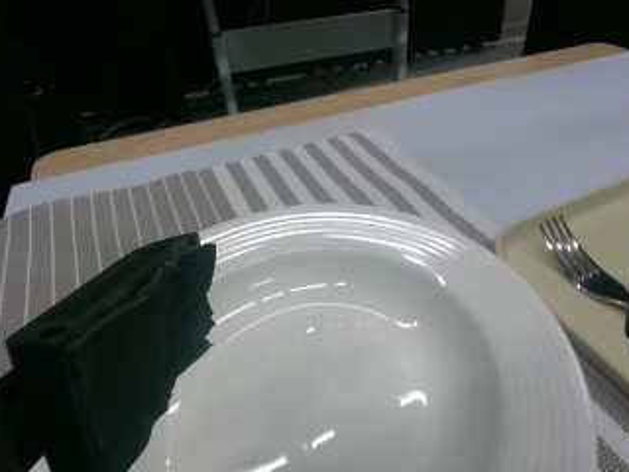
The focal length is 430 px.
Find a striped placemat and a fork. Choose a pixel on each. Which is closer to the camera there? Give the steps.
Striped placemat: at (54, 242), depth ≈ 27.5 cm
Fork: at (580, 270), depth ≈ 24.9 cm
Compare the depths: 24.9 < 27.5
Closer to the camera: fork
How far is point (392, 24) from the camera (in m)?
1.688
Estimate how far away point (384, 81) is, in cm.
204.0
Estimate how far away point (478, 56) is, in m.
2.357
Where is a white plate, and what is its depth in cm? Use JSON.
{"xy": [388, 362], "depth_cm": 20.1}
